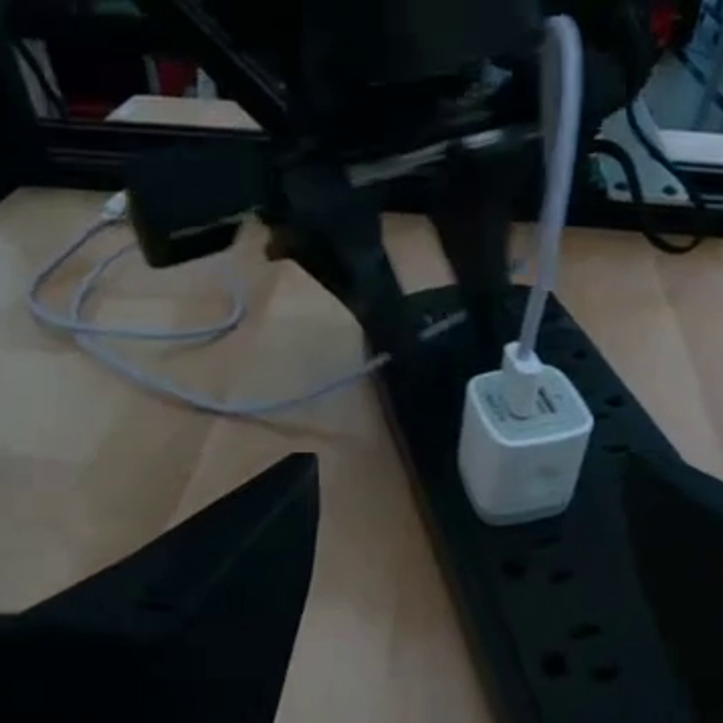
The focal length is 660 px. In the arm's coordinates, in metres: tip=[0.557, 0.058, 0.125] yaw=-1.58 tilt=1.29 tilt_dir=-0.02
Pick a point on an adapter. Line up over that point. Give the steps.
Adapter: pixel (524, 449)
Spot straight below the gripper: below the image
Error right in the image ≈ 0.025 m
Error up in the image ≈ 0.062 m
Image right, in the arm's axes = (cos(yaw), sin(yaw)) = (cos(-1.58), sin(-1.58)) = (-0.009, -1.000)
Image up, in the arm's axes = (-sin(yaw), cos(yaw)) = (1.000, -0.009)
Move = error right · image right + error up · image up = 0.025 · (-0.009, -1.000) + 0.062 · (1.000, -0.009) = (0.062, -0.026) m
Goal = tip + move = (0.557, 0.058) + (0.062, -0.026) = (0.619, 0.032) m
Distance to move = √(0.062² + (-0.026)²) = 0.067 m
Lined up already (within 0.02 m)? 0.067 ≥ 0.02, so no
